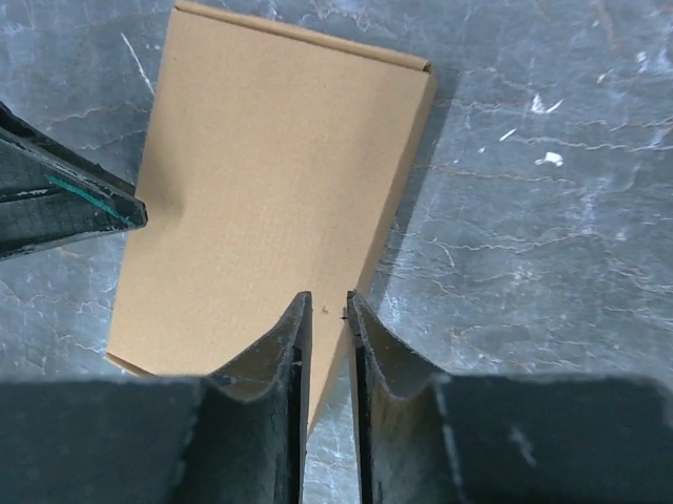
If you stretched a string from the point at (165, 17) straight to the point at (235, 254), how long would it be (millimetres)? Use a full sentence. The actual distance between the point at (165, 17) and the point at (235, 254) is close to 152mm.
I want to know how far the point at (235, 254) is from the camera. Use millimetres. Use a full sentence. The estimated depth of the point at (235, 254) from the camera is 205mm.
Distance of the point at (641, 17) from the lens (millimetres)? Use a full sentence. The picture puts the point at (641, 17) at a depth of 170mm.
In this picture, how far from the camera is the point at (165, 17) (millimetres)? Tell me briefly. Measured from the camera, the point at (165, 17) is 239mm away.
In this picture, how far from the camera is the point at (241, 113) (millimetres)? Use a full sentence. The camera's distance to the point at (241, 113) comes out to 194mm.
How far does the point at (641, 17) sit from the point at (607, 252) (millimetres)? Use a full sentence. The estimated distance from the point at (641, 17) to the point at (607, 252) is 99mm.
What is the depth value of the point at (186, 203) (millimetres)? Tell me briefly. The camera is separated from the point at (186, 203) by 210mm.
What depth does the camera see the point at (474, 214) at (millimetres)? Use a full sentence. Seen from the camera, the point at (474, 214) lies at a depth of 201mm.
